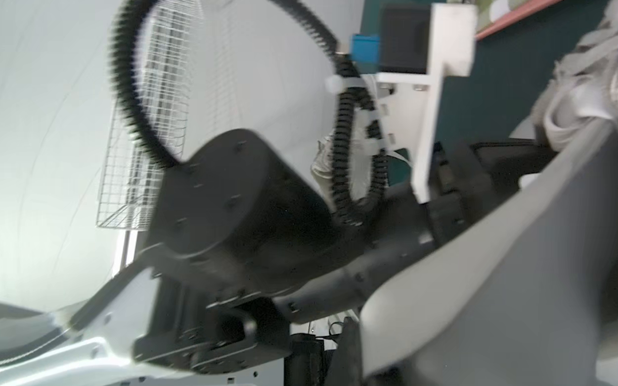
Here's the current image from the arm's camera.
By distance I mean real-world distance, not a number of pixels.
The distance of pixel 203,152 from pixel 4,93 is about 65.2 cm.
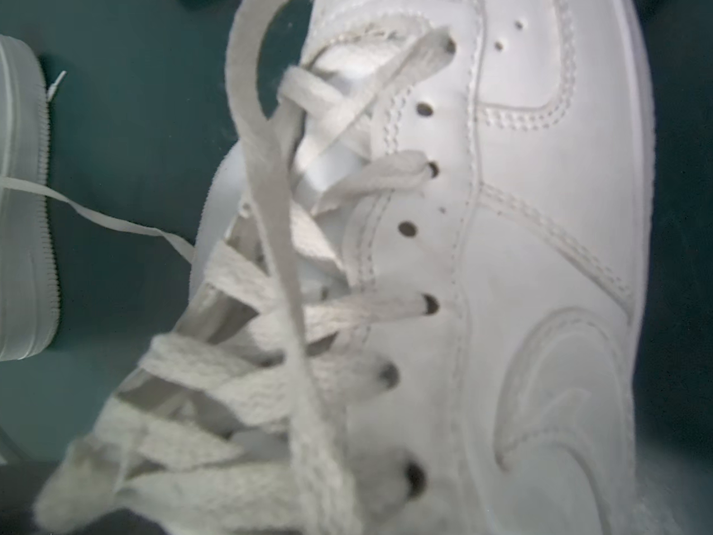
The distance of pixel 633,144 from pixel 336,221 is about 6.7 cm.
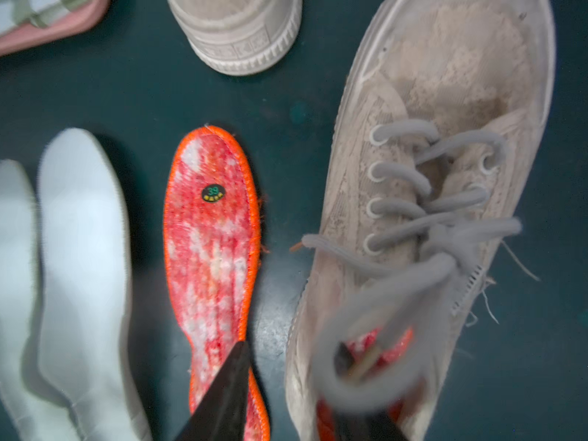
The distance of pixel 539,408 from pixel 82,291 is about 31.7 cm.
